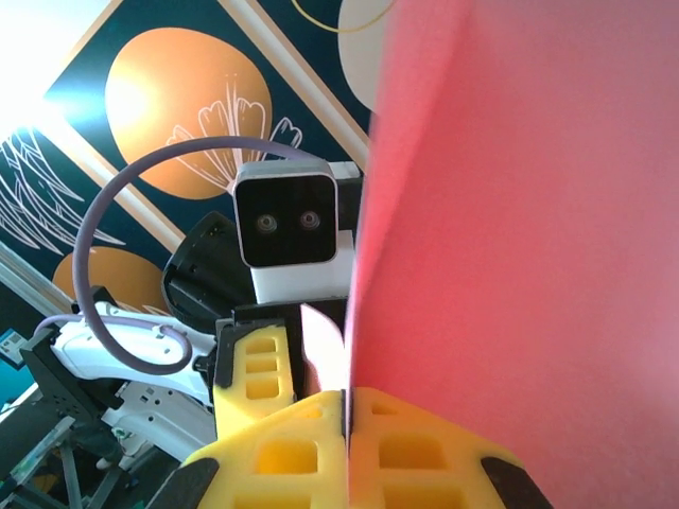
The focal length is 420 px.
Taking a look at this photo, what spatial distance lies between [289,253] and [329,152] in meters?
0.51

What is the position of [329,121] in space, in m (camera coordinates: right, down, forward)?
(-0.015, -0.217, 0.659)

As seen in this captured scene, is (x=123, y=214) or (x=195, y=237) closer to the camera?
(x=195, y=237)

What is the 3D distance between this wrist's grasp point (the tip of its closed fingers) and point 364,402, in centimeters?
1.3

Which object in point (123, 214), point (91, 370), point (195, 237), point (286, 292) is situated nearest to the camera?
point (286, 292)

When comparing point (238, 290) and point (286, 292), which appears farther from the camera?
point (238, 290)

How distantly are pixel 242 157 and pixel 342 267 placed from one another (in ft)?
1.72

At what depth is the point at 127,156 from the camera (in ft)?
2.24

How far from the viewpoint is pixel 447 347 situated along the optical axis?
0.513 feet

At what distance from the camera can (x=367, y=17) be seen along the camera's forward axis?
0.59 metres

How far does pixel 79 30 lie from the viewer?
61.3 centimetres

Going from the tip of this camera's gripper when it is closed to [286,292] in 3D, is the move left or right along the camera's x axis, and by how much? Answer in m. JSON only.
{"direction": "left", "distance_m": 0.027}

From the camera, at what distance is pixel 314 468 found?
0.07 meters

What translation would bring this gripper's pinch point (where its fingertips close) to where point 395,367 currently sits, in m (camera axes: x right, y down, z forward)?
(0.019, 0.006, 0.063)

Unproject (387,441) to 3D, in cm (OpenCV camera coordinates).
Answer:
(0.8, 3.1, 7.0)

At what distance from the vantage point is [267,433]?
0.235 feet

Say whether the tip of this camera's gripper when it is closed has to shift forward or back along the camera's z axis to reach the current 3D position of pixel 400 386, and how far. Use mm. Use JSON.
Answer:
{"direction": "forward", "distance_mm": 63}

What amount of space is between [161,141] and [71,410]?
0.42 m

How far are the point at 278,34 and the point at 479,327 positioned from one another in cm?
58.6

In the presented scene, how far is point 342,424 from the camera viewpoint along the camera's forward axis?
0.242 ft

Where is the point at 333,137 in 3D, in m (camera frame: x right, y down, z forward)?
(-0.009, -0.194, 0.667)

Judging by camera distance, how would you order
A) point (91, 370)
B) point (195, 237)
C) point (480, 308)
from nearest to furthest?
1. point (480, 308)
2. point (195, 237)
3. point (91, 370)

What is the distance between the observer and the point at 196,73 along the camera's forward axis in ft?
2.06

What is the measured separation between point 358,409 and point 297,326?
0.11 m

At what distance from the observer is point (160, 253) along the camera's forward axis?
2.462 ft

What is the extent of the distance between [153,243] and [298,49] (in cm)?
41.1

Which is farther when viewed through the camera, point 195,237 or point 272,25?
point 272,25
